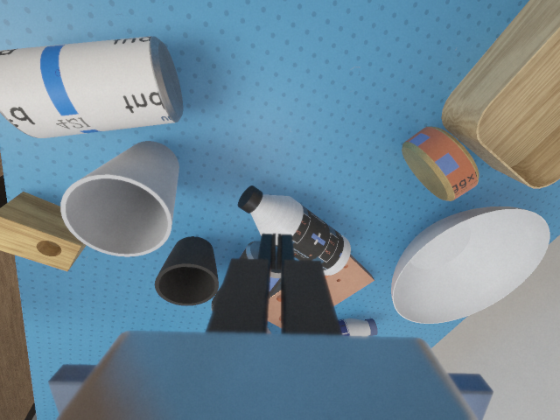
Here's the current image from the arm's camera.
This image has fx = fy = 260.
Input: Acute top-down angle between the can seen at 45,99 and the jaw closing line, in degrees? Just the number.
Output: 6
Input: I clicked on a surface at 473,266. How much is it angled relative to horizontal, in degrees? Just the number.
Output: 39
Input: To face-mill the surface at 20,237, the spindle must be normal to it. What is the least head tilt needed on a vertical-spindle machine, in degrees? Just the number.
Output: 0
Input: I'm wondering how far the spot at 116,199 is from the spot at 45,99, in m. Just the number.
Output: 0.097
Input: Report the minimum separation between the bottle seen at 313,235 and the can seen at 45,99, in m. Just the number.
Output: 0.101
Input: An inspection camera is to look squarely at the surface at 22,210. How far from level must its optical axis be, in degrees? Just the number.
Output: 0
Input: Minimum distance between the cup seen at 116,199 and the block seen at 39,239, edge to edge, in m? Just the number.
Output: 0.076
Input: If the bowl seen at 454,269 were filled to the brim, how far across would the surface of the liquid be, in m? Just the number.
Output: 0.229
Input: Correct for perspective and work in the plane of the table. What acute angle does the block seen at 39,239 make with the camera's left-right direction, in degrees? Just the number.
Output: 39
